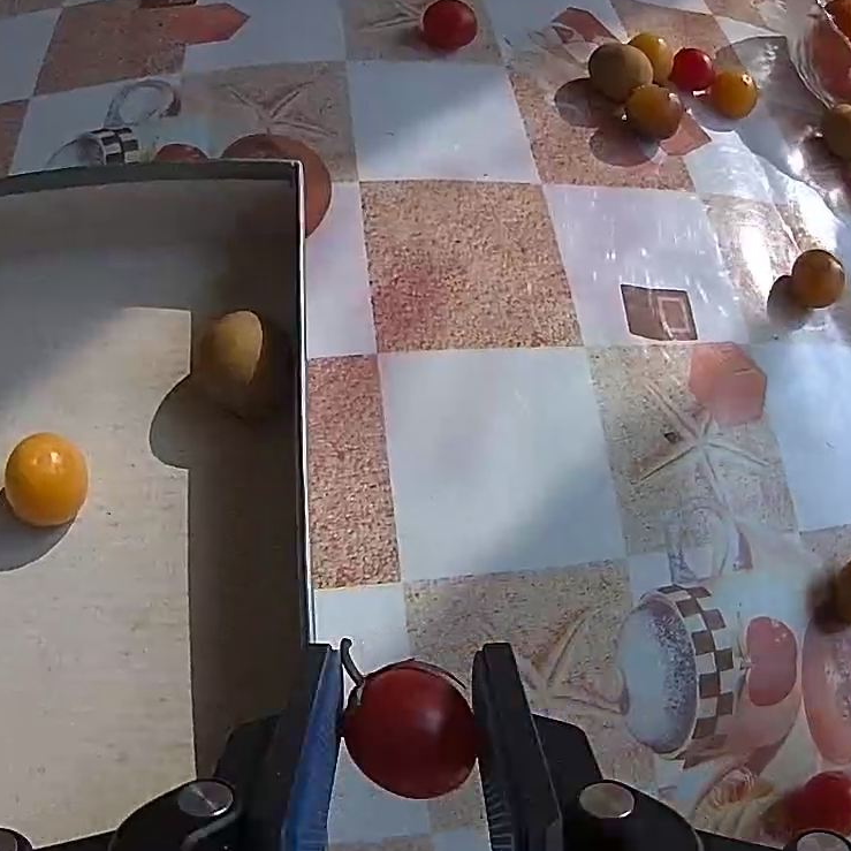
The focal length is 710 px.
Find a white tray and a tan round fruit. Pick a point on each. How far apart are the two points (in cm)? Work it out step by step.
White tray: pixel (7, 674), depth ≈ 16.0 cm
Tan round fruit: pixel (243, 357), depth ≈ 17.1 cm
Offset across the image ≈ 10.3 cm
Depth offset = 17.1 − 16.0 = 1.1 cm
Total distance = √(offset across the image² + depth offset²) = √(10.3² + 1.1²) = 10.4 cm
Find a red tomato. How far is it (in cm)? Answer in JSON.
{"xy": [410, 727], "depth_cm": 11.1}
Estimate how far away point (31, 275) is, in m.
0.196
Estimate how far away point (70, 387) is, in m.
0.187
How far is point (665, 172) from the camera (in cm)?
24.0
